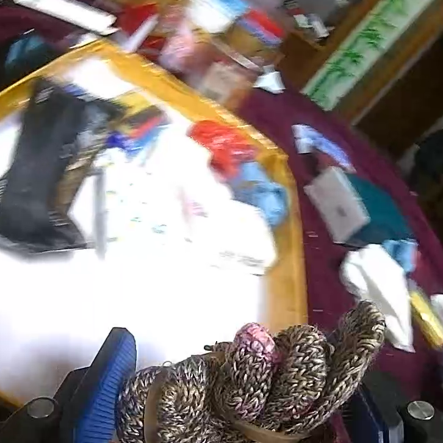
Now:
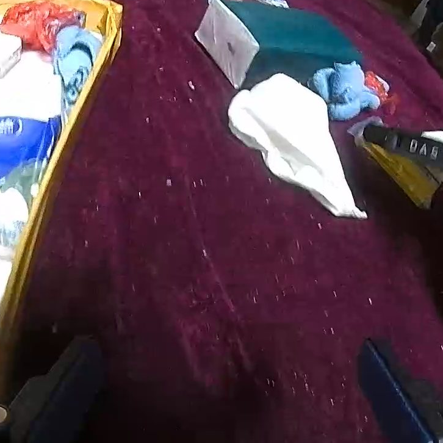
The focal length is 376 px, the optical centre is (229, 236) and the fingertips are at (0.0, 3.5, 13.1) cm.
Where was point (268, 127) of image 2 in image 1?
[371, 283]
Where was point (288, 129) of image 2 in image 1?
[383, 287]
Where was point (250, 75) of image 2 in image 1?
[354, 237]
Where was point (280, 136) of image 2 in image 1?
[377, 291]
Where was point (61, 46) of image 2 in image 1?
[250, 180]
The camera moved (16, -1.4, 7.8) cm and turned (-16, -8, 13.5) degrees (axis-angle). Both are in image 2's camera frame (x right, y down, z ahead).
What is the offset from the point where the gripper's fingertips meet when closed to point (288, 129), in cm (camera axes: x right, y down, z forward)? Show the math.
In image 1: (383, 287)
Lens distortion: too large to triangulate
Estimated depth ≈ 24.7 cm
Right of the camera ≈ 4.0 cm
Down from the camera ≈ -7.3 cm
From the fingertips = (right, down, depth) − fingertips = (4.0, -7.3, 24.7) − (0.0, 3.5, 13.1) = (4.0, -10.8, 11.6) cm
Between the fingers? no
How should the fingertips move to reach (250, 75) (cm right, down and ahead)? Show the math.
In image 1: (354, 237)
Lens distortion: significant, but it mostly cancels in the depth
With the camera's turn undone = (354, 237) rotated by (16, 8, -13.5) degrees = (407, 87)
Disparity in x = 407 − 250 = 157 px
Pixels from centre = 407 − 229 = 178 px
Depth = (focal length × move right − pixels from centre × move ahead) ÷ disparity = (376 × 16 − 178 × 7.8) ÷ 157 = (6016 − 1388.4) ÷ 157 = 4627.6 ÷ 157 = 29.5 cm
Right of the camera ≈ 1.8 cm
Down from the camera ≈ -13.5 cm
From the fingertips = (right, down, depth) − fingertips = (1.8, -13.5, 29.5) − (0.0, 3.5, 13.1) = (1.8, -17.0, 16.4) cm
Between the fingers? no
